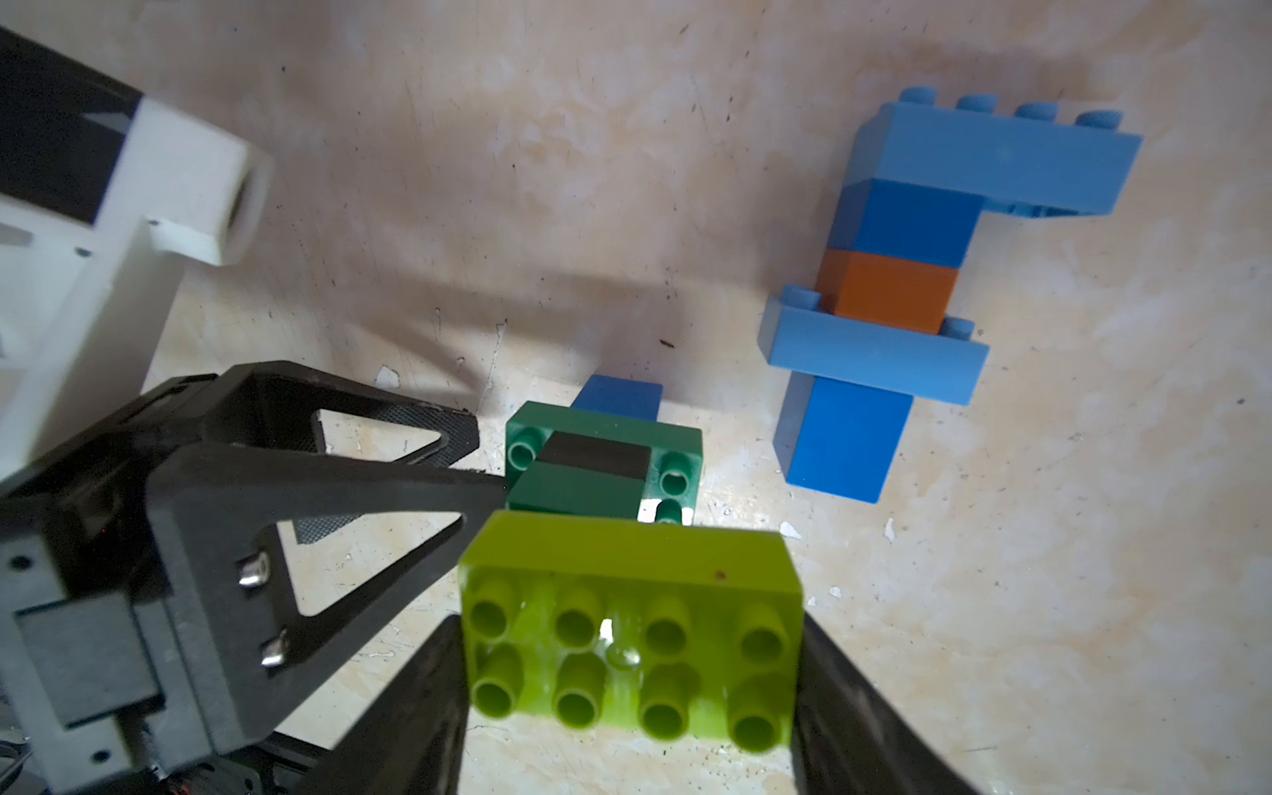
The blue brick at (841,423) and the lime lego brick at (633,625) are 10.7 cm apart.
In the real world, the longest dimension of the lime lego brick at (633,625) is about 5.9 cm.
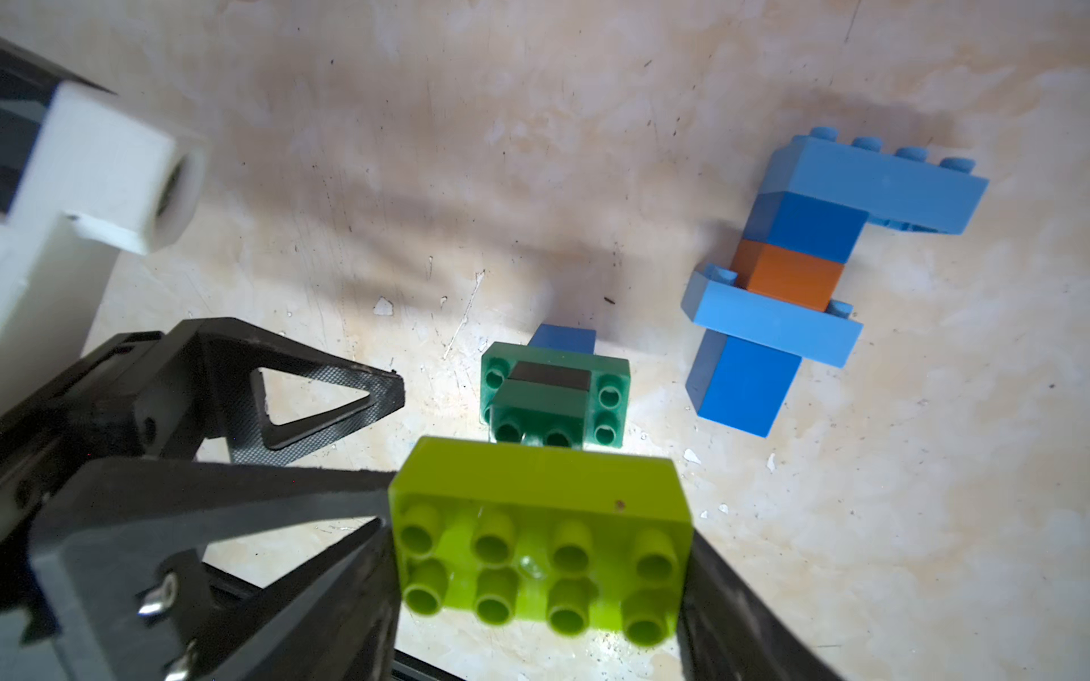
The blue brick at (743,374) and the lime lego brick at (535,533) are 13.2 cm apart.
